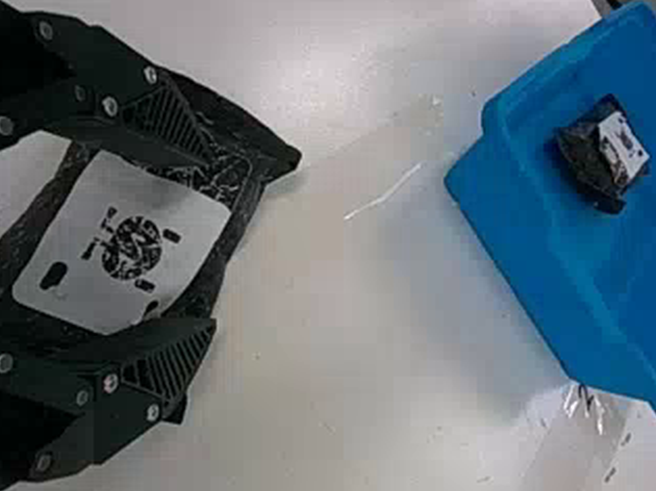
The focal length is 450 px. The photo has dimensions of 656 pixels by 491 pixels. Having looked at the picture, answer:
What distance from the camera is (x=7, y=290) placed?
0.175 m

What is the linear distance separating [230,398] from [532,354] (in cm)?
21.6

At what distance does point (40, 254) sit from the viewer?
0.184 meters

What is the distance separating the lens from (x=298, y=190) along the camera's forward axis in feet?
0.839

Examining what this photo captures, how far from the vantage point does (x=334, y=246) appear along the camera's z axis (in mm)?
257

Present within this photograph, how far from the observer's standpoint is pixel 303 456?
217 millimetres

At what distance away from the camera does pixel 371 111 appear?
0.299 m

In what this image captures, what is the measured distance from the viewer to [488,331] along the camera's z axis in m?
0.297

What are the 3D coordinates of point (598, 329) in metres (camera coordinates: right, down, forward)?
(0.160, 0.050, 0.255)

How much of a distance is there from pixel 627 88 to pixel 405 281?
0.349 m

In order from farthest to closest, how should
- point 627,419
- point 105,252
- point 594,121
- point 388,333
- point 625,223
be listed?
1. point 625,223
2. point 594,121
3. point 627,419
4. point 388,333
5. point 105,252

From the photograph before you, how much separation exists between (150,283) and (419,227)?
16.7cm

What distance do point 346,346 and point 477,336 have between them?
101 millimetres

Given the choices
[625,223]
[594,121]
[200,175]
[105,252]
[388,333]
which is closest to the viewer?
[105,252]

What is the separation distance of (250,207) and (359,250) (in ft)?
0.237

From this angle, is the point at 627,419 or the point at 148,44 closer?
the point at 148,44

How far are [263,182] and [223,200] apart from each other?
0.024 metres

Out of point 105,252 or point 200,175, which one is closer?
point 105,252

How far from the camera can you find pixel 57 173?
0.196 meters

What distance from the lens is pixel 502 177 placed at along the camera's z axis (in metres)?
0.263

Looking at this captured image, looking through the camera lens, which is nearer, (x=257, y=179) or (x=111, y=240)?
(x=111, y=240)

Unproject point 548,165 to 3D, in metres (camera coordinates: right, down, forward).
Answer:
(0.192, -0.070, 0.379)

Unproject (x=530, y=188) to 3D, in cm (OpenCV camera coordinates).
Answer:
(11.2, -3.2, 24.3)
